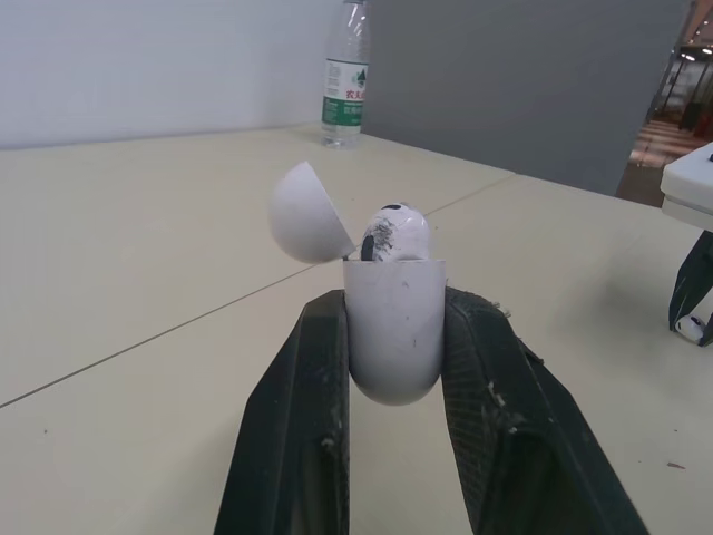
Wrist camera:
the spot at column 436, row 356 distance to camera (cm) = 8.2
spatial distance the spot at column 436, row 356 to the spot at column 672, row 425 (cm) = 20.0
distance camera to the white earbud case at column 391, row 322 (cm) = 7.8
the spot at column 672, row 425 depth value (cm) = 21.2
measured depth of the spot at column 481, row 224 (cm) = 44.5
3D dist the spot at column 481, row 224 to the white earbud case at column 391, row 322 (cm) = 39.0
the spot at column 324, row 217 to the spot at column 37, row 401 straight line (cm) = 17.2
